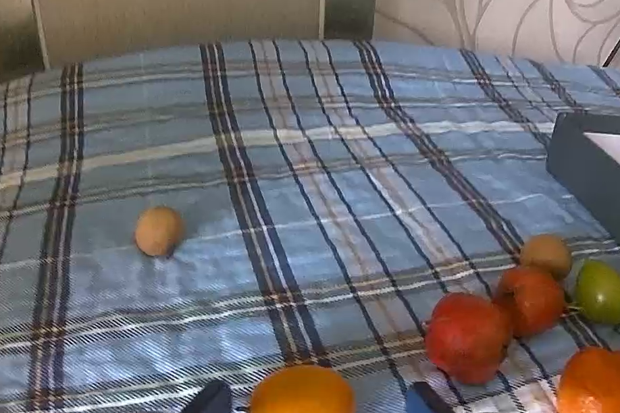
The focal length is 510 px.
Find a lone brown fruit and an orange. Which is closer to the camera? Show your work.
Lone brown fruit: at (157, 231), depth ≈ 22.6 cm
Orange: at (302, 409), depth ≈ 15.4 cm
Compare the depths: 15.4 < 22.6
Closer: orange
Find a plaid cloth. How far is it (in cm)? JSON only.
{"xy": [51, 291], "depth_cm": 21.3}
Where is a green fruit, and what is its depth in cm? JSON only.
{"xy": [603, 292], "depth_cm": 20.3}
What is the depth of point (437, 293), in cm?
22.5
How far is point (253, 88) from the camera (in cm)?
34.8
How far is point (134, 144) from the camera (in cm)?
30.6
